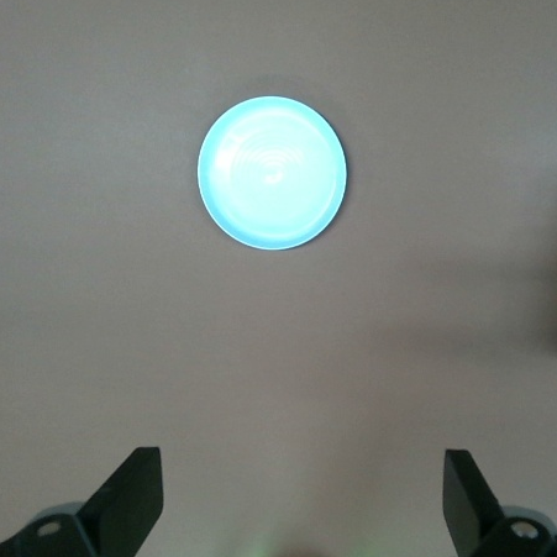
Grasp planning: width of the blue plate?
Around 18.3 cm.
